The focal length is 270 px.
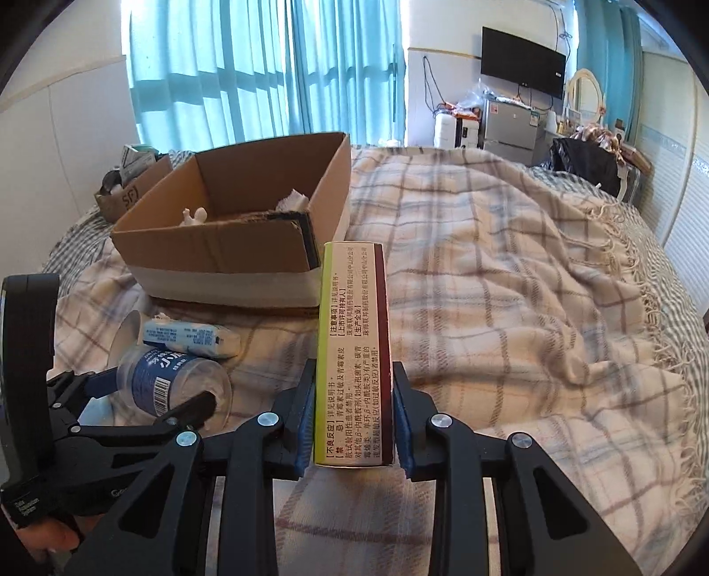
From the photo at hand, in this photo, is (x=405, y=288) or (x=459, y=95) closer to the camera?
(x=405, y=288)

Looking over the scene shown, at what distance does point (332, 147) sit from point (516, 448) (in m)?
0.33

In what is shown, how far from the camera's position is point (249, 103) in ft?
4.22

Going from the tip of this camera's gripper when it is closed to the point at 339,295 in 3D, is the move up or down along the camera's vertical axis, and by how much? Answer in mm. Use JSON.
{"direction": "up", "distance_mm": 37}

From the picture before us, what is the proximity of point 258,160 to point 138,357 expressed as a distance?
27.0 centimetres

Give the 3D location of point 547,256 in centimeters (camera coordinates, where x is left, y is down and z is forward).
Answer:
(-22.6, -4.8, 26.2)

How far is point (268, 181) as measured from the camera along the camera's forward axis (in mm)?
327

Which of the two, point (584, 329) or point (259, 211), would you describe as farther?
point (259, 211)

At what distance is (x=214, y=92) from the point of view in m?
0.95

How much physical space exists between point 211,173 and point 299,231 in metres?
0.26

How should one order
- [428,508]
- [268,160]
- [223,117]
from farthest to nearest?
[223,117], [268,160], [428,508]

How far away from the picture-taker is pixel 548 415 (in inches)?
5.93

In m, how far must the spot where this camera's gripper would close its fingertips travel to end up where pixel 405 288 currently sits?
0.14

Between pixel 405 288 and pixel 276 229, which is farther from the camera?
pixel 405 288

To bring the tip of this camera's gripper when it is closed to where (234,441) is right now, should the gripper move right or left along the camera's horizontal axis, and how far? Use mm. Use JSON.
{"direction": "left", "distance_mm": 34}

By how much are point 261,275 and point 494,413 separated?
195 mm

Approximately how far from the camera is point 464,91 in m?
1.53

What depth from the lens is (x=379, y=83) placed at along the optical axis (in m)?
1.72

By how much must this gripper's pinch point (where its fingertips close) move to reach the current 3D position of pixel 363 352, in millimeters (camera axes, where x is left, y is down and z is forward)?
(-2, -16, -28)

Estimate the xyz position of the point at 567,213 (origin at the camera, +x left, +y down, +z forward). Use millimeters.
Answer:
(-302, -119, 288)

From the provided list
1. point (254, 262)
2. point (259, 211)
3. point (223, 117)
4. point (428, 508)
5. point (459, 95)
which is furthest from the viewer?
point (459, 95)

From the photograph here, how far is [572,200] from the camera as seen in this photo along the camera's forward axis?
0.30 meters

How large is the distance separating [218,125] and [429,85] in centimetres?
156.6

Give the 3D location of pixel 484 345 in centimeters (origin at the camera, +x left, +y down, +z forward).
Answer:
(-8.7, 3.2, 16.8)

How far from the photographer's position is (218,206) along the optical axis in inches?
14.14

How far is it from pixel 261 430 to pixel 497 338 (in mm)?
163

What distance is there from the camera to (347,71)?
165.3cm
